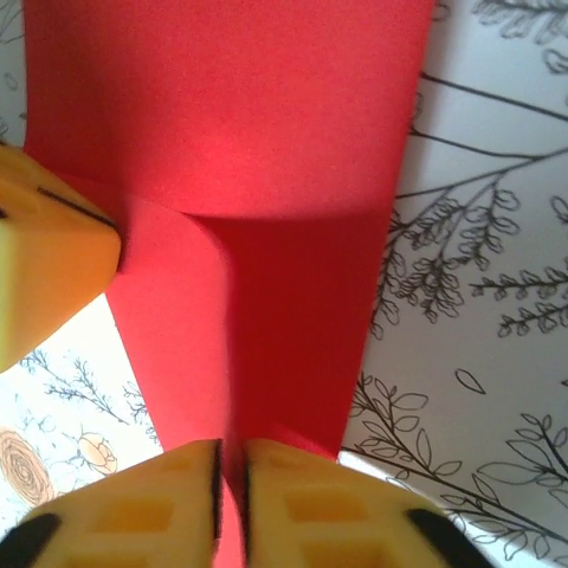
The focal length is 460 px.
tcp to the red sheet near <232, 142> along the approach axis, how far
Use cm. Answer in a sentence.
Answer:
Ignoring sideways offset, the red sheet near <232, 142> is ahead of the fingertips along the gripper's pointing direction by 2.3 centimetres.
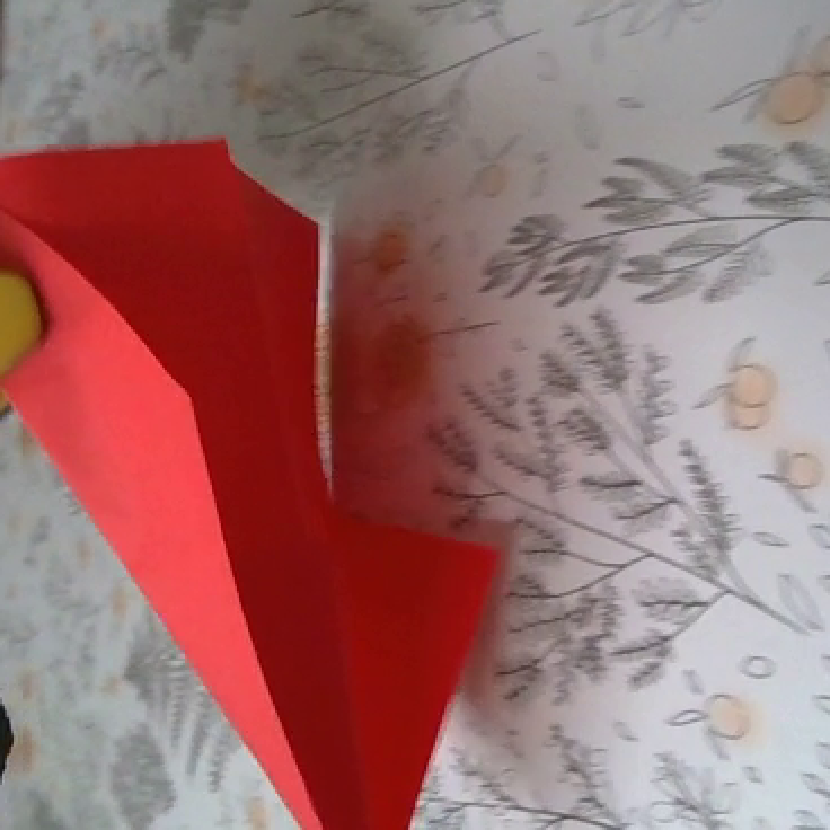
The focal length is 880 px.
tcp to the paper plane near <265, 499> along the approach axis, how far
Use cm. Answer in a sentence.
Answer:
Ignoring sideways offset, the paper plane near <265, 499> is ahead of the fingertips along the gripper's pointing direction by 9.0 centimetres.
